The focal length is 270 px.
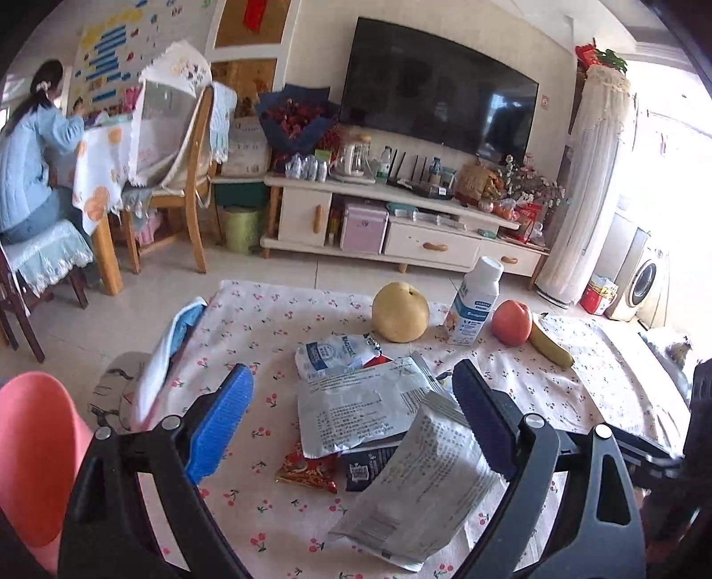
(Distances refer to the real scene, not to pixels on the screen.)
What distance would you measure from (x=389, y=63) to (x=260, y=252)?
130.6cm

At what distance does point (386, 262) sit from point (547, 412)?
4.445 ft

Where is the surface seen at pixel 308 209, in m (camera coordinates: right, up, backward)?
(-0.212, 0.397, -1.288)

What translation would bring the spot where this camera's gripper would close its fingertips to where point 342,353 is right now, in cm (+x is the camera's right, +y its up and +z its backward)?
(-1.0, -3.6, -17.0)

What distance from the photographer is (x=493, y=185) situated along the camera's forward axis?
4.724 feet

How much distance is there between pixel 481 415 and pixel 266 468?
0.671 feet

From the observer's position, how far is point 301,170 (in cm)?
118.7

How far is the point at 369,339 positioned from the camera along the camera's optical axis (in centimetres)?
31.6

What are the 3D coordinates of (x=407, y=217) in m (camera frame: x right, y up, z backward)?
(0.293, 0.384, -1.375)

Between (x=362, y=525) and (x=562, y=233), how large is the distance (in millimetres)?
1964

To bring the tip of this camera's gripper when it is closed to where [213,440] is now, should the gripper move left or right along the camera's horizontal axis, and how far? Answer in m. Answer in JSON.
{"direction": "left", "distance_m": 0.044}

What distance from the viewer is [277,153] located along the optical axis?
1.244 meters

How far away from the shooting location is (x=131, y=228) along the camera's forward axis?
100.3 centimetres

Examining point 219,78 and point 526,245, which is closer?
point 219,78

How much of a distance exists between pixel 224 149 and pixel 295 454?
132.9 centimetres

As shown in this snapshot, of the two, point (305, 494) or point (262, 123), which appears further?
point (262, 123)

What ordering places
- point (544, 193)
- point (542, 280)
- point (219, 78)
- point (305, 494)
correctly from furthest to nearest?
point (542, 280) → point (544, 193) → point (219, 78) → point (305, 494)

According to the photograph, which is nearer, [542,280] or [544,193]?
[544,193]

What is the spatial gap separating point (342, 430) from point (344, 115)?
1.505m

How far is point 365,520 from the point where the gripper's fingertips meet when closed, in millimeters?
124

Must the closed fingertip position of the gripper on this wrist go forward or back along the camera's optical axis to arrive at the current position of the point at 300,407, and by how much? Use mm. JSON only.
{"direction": "forward", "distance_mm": 110}

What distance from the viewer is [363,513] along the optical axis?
0.141 meters

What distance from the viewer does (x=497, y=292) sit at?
34.5 cm

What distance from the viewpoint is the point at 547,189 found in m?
1.400

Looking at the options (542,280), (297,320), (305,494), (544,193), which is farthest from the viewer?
(542,280)

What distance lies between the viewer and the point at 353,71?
111.9 centimetres

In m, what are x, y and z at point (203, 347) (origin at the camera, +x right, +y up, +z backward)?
(-0.187, -0.071, -0.303)
